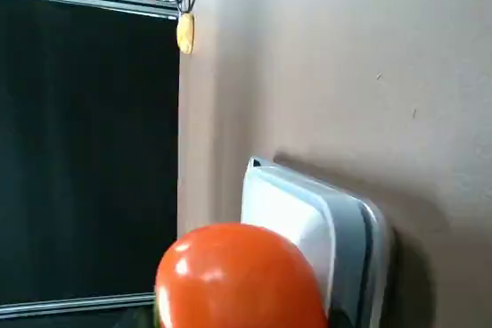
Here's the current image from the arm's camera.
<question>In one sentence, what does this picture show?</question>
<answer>It shows a glossy red tomato close to the camera, with a silvery object behind it on a beige surface and a dark panel to the left.</answer>
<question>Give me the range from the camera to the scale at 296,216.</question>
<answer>6.9 in.</answer>
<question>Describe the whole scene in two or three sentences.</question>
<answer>A shiny red tomato is at the bottom of the view, in front of a silvery-grey object with rounded corners that rests on a beige surface. A large dark panel with pale metallic edging fills the left side. A small yellow-orange object is near the top, beside the dark panel.</answer>
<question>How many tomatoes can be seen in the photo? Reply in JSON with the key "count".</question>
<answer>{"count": 1}</answer>
